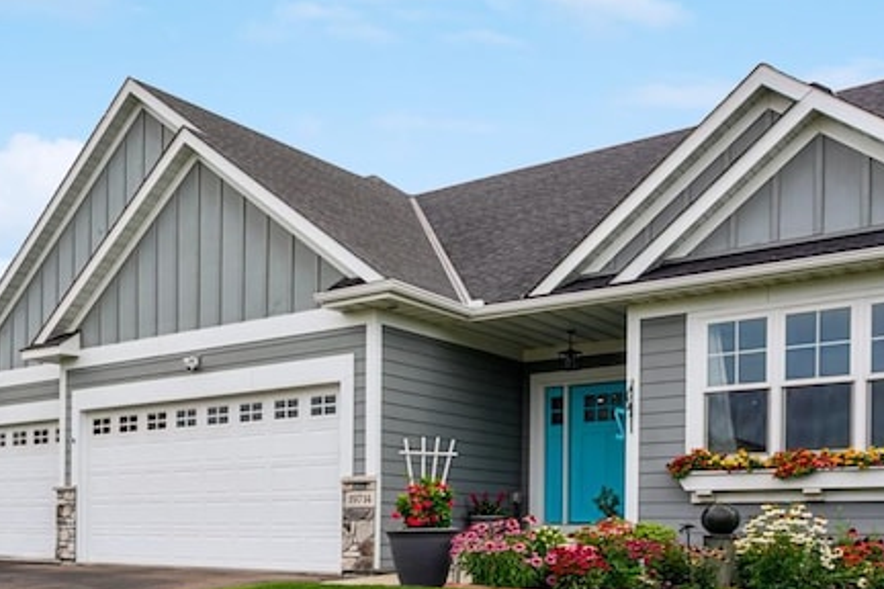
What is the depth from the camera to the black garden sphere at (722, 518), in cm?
953.9
